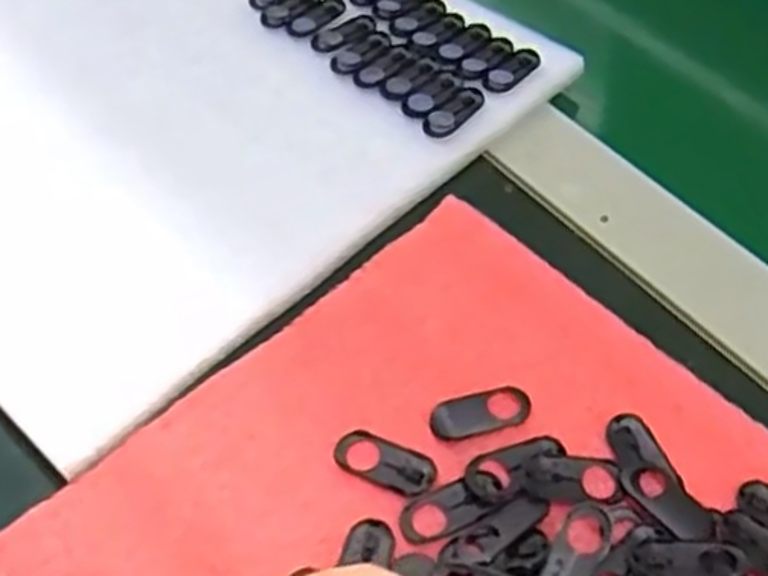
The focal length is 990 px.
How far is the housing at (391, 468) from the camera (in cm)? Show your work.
Edge pixels: (336, 444), (434, 483)
Physical size ≈ 3.2 cm
Size in the image = √((434 − 336)² + (483 − 444)²) = 105 px
Distance from the camera = focal length × physical size ÷ size in the image = 990 × 3.2 ÷ 105 = 30.2 cm
